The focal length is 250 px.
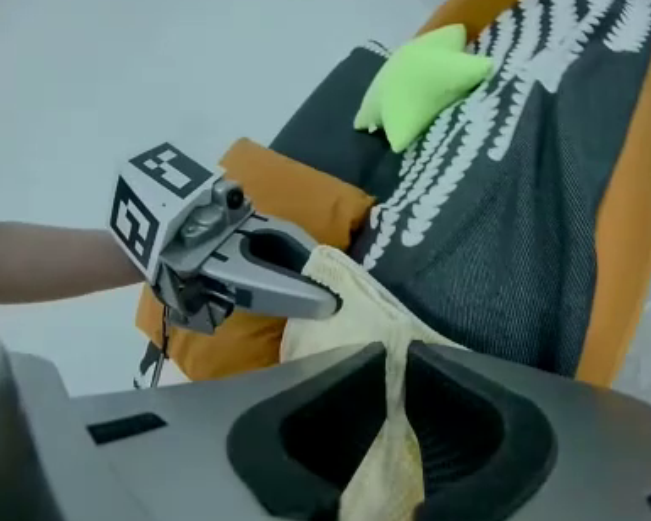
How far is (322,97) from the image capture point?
627 millimetres

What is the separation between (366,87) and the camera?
596 mm

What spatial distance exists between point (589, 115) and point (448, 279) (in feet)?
0.636

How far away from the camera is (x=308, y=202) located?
47.4 cm

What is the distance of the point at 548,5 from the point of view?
0.176 m

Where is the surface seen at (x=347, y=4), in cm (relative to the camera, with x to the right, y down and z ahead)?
(1.5, -84.4, 60.4)

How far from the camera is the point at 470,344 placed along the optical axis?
0.527 feet

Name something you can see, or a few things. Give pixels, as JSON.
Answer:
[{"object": "shorts", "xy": [364, 464]}]

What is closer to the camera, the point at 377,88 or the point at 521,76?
the point at 521,76

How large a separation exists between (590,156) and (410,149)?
360 mm

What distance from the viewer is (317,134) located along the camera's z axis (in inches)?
24.51

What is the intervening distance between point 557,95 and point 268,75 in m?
0.737

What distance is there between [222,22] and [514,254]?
941 mm

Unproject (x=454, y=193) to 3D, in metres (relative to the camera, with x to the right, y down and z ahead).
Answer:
(0.140, -0.072, 0.248)

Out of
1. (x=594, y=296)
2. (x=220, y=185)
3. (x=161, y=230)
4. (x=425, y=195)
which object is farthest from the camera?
(x=425, y=195)

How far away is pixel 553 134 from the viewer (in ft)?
0.450

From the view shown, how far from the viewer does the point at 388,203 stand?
0.408m

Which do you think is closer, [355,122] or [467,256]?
[467,256]
